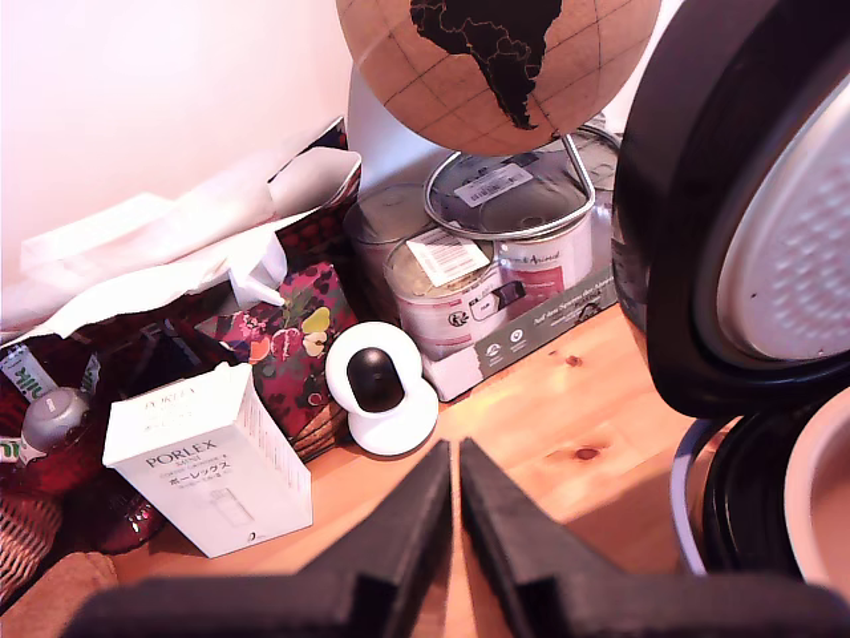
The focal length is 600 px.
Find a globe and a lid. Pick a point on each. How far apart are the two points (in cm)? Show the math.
Globe: pixel (485, 76), depth ≈ 39.6 cm
Lid: pixel (388, 215), depth ≈ 57.5 cm
Offset across the image ≈ 9.8 cm
Depth offset = 57.5 - 39.6 = 17.9 cm
Total distance = √(offset across the image² + depth offset²) = √(9.8² + 17.9²) = 20.4 cm
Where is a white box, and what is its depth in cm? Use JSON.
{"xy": [195, 444], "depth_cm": 41.3}
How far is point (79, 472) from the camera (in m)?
0.48
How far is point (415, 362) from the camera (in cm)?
51.3
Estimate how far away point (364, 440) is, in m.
0.53
